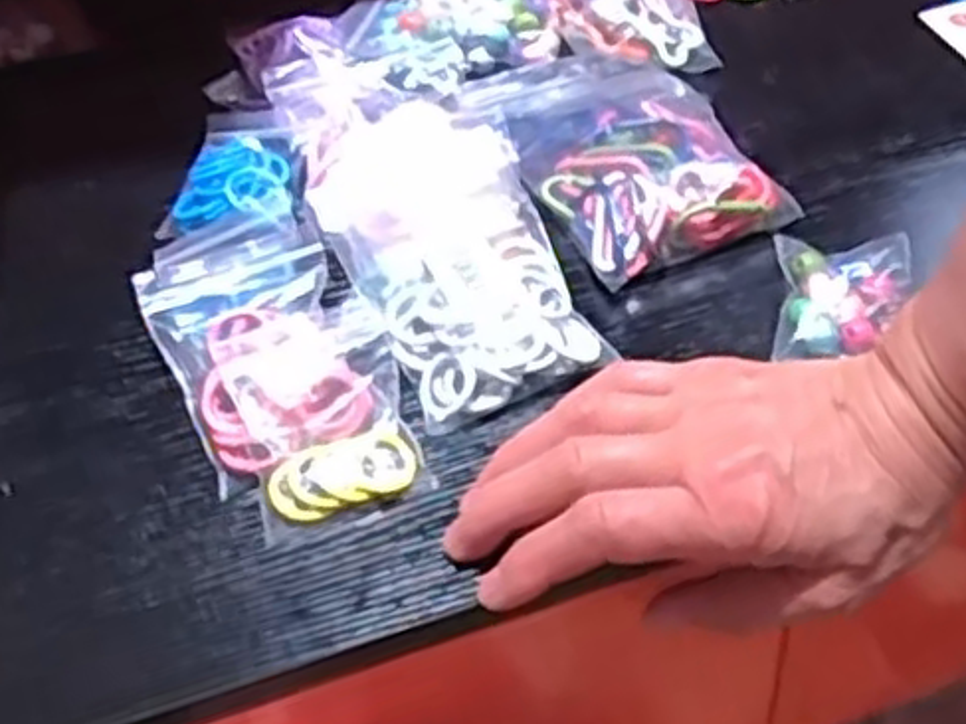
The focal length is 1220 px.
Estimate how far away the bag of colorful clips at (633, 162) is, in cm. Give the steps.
Edges: (465, 95), (801, 214)
Actual size ≈ 15.6 cm
Size in the image = √((801 - 465)² + (214 - 95)²) = 356 px
Depth = focal length × actual size / size in the image = 1220 × 15.6 / 356 = 53.5 cm
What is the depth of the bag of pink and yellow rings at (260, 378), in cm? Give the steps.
Edges: (213, 226), (348, 513)
Actual size ≈ 11.9 cm
Size in the image = √((348 - 213)² + (513 - 226)²) = 317 px
Depth = focal length × actual size / size in the image = 1220 × 11.9 / 317 = 45.8 cm
